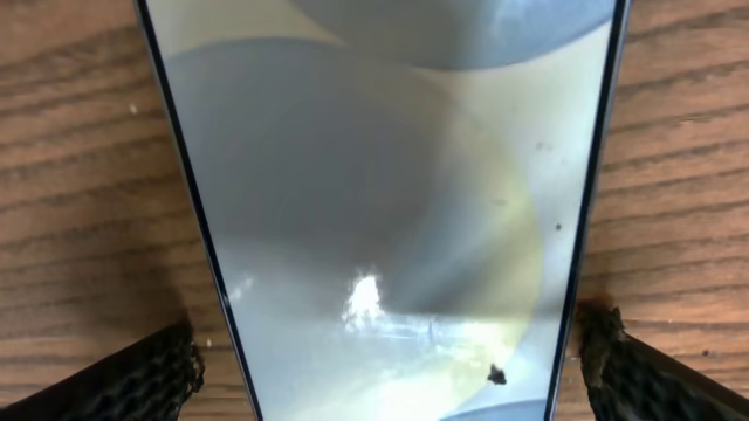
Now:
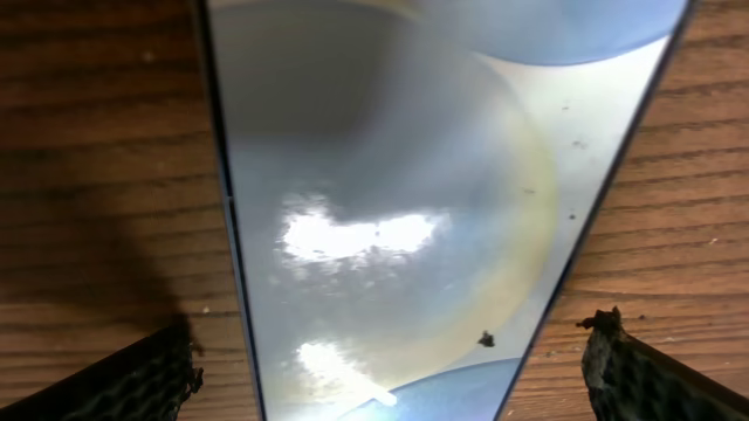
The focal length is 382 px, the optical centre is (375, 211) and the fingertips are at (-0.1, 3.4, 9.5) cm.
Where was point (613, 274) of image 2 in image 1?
[648, 297]
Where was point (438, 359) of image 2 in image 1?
[449, 399]
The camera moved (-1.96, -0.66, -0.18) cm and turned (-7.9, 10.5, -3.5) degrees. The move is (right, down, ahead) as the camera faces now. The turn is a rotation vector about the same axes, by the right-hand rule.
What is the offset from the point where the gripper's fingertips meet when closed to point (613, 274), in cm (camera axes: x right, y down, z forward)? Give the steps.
Match in image 1: (648, 297)
Lens distortion: small
With the camera's turn undone = (648, 297) rotated by (7.9, -10.5, 3.5) degrees = (546, 250)
Shift in x = 546 - 613 = -67 px
Pixels from centre = 546 - 375 = 171 px
Depth = (focal length * move right - pixels from centre * move ahead) / shift = (382 * (-1.96) - 171 * (-0.18)) / (-67) = (-748.72 - (-30.78)) / (-67) = -717.94 / (-67) = 10.7 cm
Right of the camera = (x - centre x) * depth / focal length = (613 - 375) * 10.7 / 382 = 6.7 cm
Down from the camera = (y - centre y) * depth / focal length = (274 - 211) * 10.7 / 382 = 1.8 cm
Offset = (right, down, depth) - fingertips = (6.7, 1.8, 10.7) - (-0.1, 3.4, 9.5) = (6.8, -1.6, 1.2) cm
If I closed now, would that point be between the fingertips? no
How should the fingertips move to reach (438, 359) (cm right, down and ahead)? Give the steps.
Match in image 1: (449, 399)
Lens distortion: small
With the camera's turn undone = (449, 399) rotated by (7.9, -10.5, 3.5) degrees = (367, 337)
Shift in x = 367 - 438 = -71 px
Pixels from centre = 367 - 375 = -8 px
Depth = (focal length * move right - pixels from centre * move ahead) / shift = (382 * (-1.96) - (-8) * (-0.18)) / (-71) = (-748.72 - 1.44) / (-71) = -750.16 / (-71) = 10.6 cm
Right of the camera = (x - centre x) * depth / focal length = (438 - 375) * 10.6 / 382 = 1.7 cm
Down from the camera = (y - centre y) * depth / focal length = (359 - 211) * 10.6 / 382 = 4.1 cm
Offset = (right, down, depth) - fingertips = (1.7, 4.1, 10.6) - (-0.1, 3.4, 9.5) = (1.8, 0.7, 1.1) cm
If I closed now, would that point be between the fingertips? maybe
